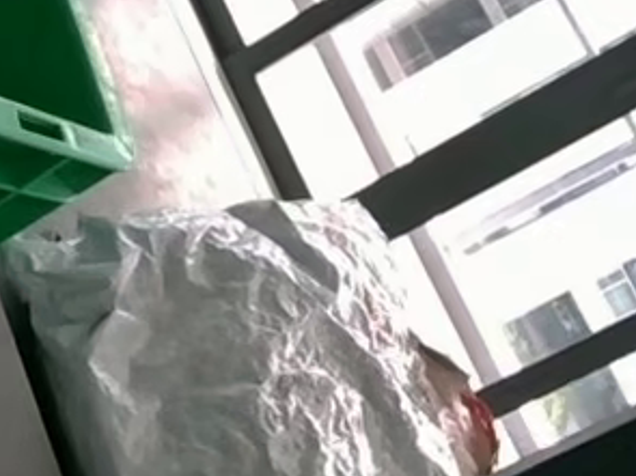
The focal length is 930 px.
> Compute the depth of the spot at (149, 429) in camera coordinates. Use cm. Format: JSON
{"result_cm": 40.2}
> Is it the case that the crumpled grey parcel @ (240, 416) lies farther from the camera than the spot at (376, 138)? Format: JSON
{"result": false}
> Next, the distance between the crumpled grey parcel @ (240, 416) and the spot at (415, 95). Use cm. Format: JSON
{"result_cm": 260.6}
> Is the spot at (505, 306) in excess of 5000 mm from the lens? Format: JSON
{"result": false}
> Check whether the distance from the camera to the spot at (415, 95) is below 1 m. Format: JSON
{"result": false}
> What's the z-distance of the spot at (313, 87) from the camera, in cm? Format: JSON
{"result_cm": 309.8}
